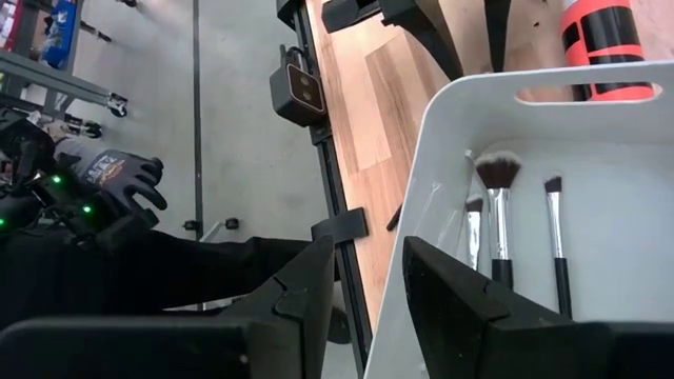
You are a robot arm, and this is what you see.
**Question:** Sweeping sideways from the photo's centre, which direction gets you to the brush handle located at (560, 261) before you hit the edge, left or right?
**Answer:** Right

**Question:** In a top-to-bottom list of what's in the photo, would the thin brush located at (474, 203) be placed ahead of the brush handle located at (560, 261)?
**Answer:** Yes

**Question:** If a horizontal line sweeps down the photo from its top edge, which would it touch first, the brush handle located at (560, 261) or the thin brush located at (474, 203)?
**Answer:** The thin brush

